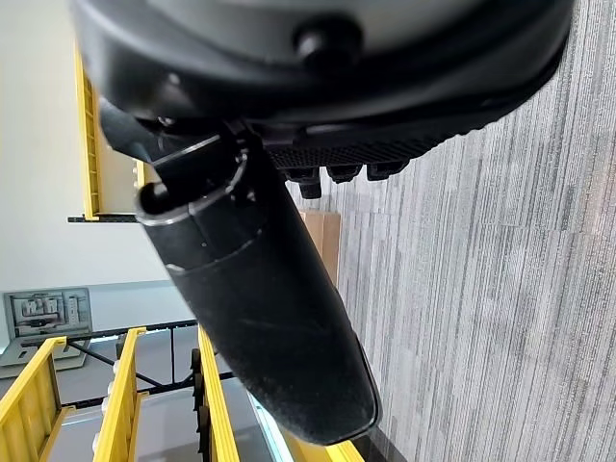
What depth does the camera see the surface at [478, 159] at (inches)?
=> 27.6 inches
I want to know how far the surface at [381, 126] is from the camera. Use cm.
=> 6.4 centimetres
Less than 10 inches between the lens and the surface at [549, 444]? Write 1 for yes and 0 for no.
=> 0
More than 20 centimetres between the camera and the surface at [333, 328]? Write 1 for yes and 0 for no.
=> 0
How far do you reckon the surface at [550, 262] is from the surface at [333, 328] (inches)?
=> 26.7 inches
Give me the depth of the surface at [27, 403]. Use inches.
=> 41.3 inches
